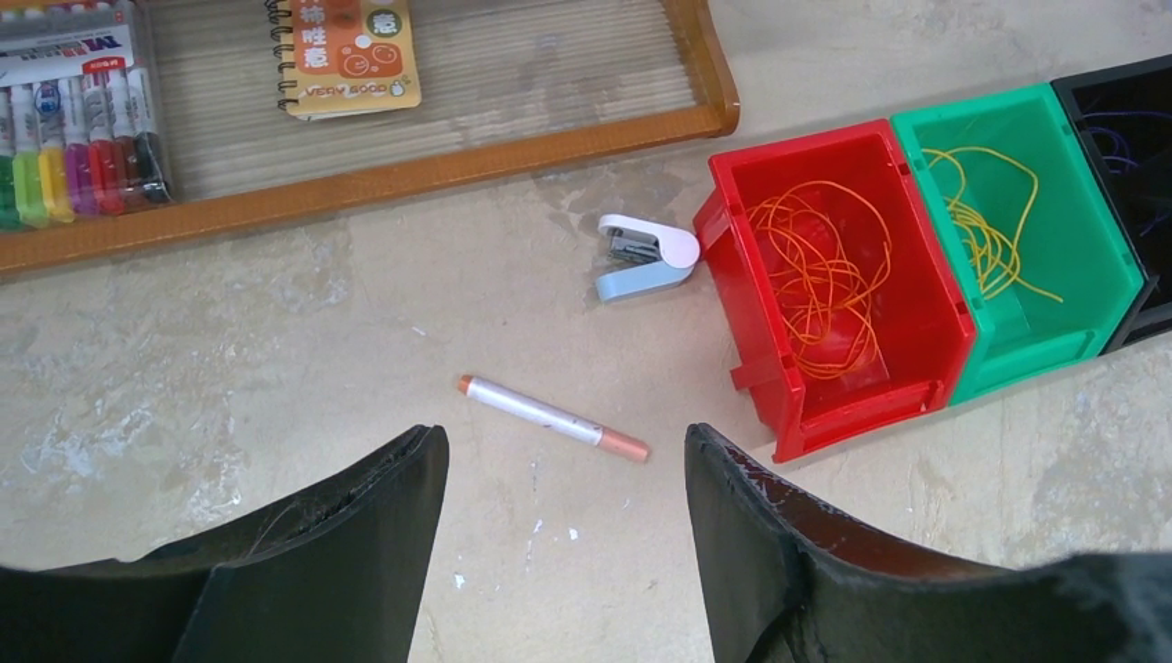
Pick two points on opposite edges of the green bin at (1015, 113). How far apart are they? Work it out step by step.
Physical size ≈ 18.2 cm
Edge pixels: (994, 95), (1052, 369)
Apparent size = √((1052 - 994)² + (369 - 95)²) = 280 px
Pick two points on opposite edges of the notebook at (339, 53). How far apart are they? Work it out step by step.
Physical size ≈ 8.0 cm
Edge pixels: (281, 61), (411, 45)
Apparent size = √((411 - 281)² + (61 - 45)²) = 131 px
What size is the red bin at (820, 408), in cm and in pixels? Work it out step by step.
Physical size ≈ 18.1 cm
Edge pixels: (781, 143), (878, 426)
Apparent size = √((878 - 781)² + (426 - 143)²) = 299 px
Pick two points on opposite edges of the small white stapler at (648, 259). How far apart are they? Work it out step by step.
Physical size ≈ 5.4 cm
Edge pixels: (616, 258), (696, 262)
Apparent size = √((696 - 616)² + (262 - 258)²) = 80 px
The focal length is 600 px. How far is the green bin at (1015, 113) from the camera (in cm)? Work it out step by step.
Depth = focal length × physical size / apparent size = 600 × 18.2 / 280 = 39.0 cm
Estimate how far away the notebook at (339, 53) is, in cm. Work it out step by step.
Depth = focal length × physical size / apparent size = 600 × 8.0 / 131 = 36.6 cm
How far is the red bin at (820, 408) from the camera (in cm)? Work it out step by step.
Depth = focal length × physical size / apparent size = 600 × 18.1 / 299 = 36.3 cm
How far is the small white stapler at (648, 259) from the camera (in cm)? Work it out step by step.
Depth = focal length × physical size / apparent size = 600 × 5.4 / 80 = 40.5 cm
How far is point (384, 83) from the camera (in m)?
0.373
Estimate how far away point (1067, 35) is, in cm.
49.4
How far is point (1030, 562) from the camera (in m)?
0.395
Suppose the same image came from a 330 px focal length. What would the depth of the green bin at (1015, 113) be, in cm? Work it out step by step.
Depth = focal length × physical size / apparent size = 330 × 18.2 / 280 = 21.4 cm
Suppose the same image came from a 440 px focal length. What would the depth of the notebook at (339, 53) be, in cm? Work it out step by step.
Depth = focal length × physical size / apparent size = 440 × 8.0 / 131 = 26.9 cm
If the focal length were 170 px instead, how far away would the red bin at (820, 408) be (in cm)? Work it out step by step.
Depth = focal length × physical size / apparent size = 170 × 18.1 / 299 = 10.3 cm
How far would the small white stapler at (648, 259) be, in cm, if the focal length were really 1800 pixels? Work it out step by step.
Depth = focal length × physical size / apparent size = 1800 × 5.4 / 80 = 121.5 cm
